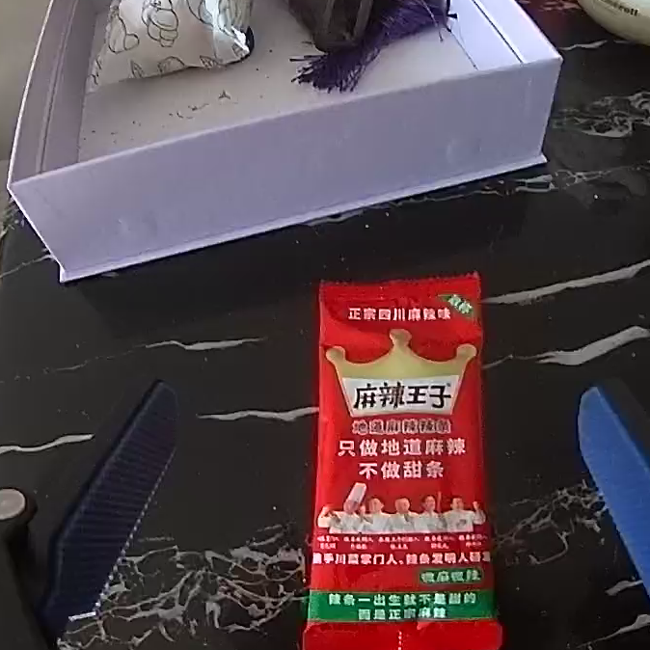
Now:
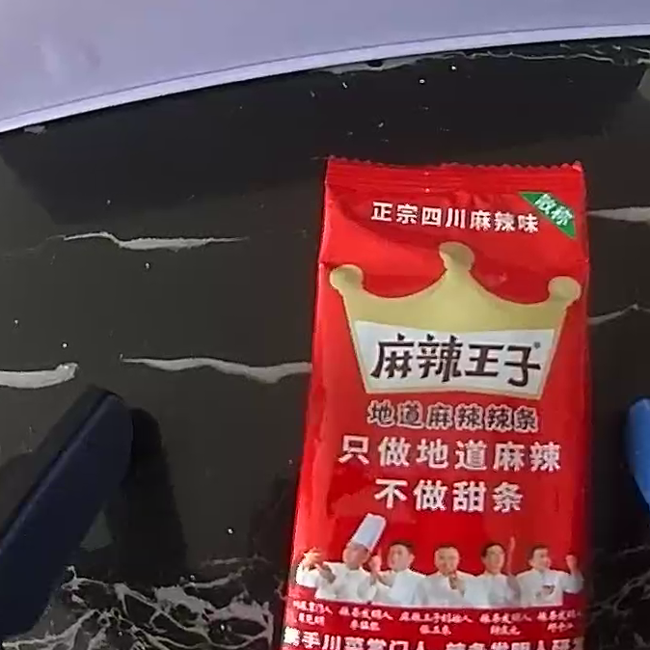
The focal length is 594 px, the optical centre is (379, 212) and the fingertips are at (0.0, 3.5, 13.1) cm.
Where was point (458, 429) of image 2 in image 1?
[404, 433]
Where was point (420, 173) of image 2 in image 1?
[378, 287]
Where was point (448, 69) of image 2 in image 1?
[384, 215]
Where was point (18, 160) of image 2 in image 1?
[95, 295]
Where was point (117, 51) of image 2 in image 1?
[168, 221]
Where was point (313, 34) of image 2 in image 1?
[293, 202]
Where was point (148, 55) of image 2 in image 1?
[188, 223]
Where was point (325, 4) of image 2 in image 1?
[299, 185]
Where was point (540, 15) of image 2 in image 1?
[443, 170]
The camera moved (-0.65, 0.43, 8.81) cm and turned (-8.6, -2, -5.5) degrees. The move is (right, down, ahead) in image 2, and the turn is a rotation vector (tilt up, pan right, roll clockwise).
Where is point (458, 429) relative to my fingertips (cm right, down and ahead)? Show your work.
Match in image 1: (404, 433)
Lens distortion: too large to triangulate
Depth ≈ 10.3 cm
Right of the camera ≈ 1.4 cm
Down from the camera ≈ 4.0 cm
Offset = (right, down, depth) - fingertips = (1.4, 4.0, 10.3) - (0.0, 3.5, 13.1) = (1.4, 0.5, -2.8) cm
If I closed now, would that point be between the fingertips? maybe
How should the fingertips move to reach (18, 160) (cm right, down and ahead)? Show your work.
Match in image 1: (95, 295)
Lens distortion: too large to triangulate
Depth ≈ 14.6 cm
Right of the camera ≈ -10.3 cm
Down from the camera ≈ -1.5 cm
Offset = (right, down, depth) - fingertips = (-10.3, -1.5, 14.6) - (0.0, 3.5, 13.1) = (-10.3, -5.0, 1.5) cm
If I closed now, would that point be between the fingertips? no
